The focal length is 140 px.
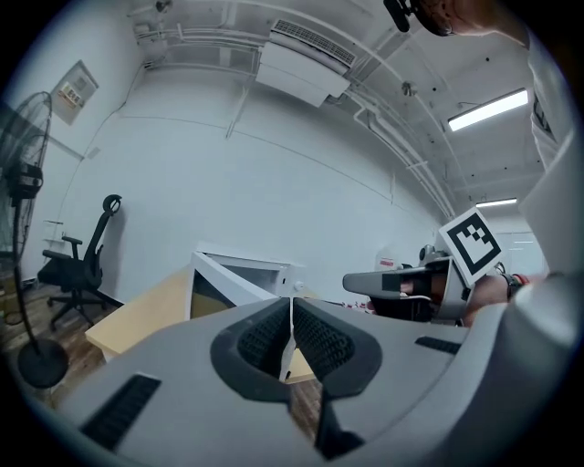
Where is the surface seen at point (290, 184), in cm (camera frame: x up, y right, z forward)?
(53.2, -1.3, 152.3)

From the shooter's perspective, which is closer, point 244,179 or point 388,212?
point 244,179

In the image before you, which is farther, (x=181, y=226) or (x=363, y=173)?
(x=363, y=173)

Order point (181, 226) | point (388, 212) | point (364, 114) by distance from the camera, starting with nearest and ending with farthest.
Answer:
point (181, 226) < point (364, 114) < point (388, 212)

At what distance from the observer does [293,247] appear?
4.928ft

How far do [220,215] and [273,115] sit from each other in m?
1.46

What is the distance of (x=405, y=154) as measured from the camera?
1.78 metres

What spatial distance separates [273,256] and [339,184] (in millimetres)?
1292

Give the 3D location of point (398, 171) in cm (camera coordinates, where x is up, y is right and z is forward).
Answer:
(129.3, 230.7, 243.0)

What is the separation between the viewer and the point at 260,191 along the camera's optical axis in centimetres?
140.2

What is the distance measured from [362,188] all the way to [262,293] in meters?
2.22

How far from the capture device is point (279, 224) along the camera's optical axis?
146.0cm

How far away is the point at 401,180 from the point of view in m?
2.46

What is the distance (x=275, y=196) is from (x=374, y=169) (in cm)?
189.7

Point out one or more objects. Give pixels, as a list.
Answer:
- open door (220,289)

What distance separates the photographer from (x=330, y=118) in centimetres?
183.2

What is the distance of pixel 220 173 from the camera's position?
4.131 feet

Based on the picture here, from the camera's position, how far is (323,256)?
1.64m
